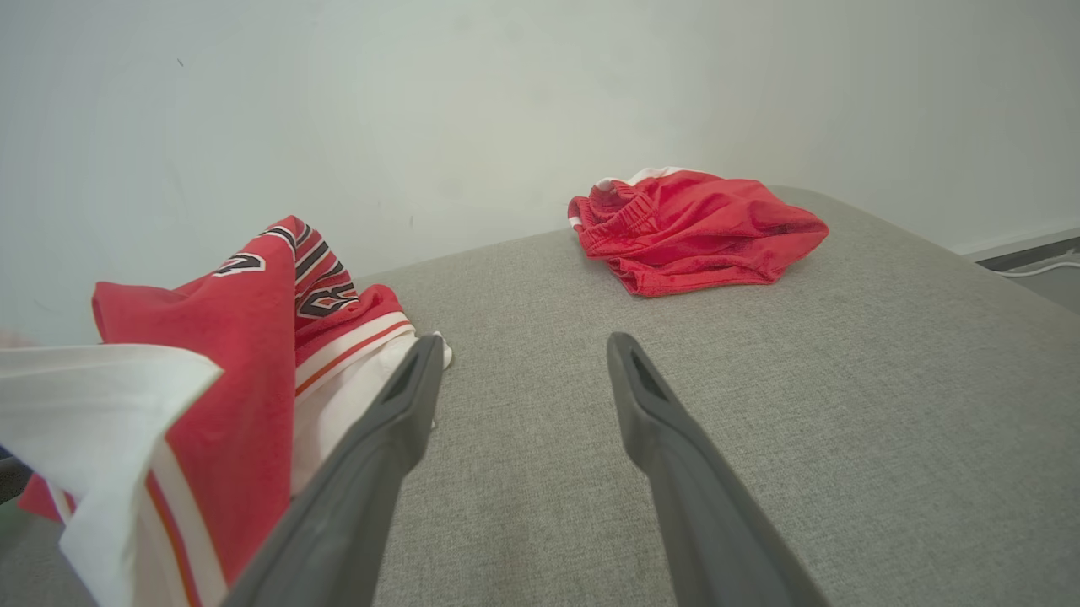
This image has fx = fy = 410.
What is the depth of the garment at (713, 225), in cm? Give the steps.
True span ≈ 15.2 cm
Endpoints: (580, 240), (813, 214)
Apparent span = √((813 − 580)² + (240 − 214)²) = 234 px
Distance from the camera = focal length × true span / apparent span = 410 × 15.2 / 234 = 26.6 cm
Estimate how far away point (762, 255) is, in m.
0.259
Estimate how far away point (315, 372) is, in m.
0.224
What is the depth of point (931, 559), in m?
0.130
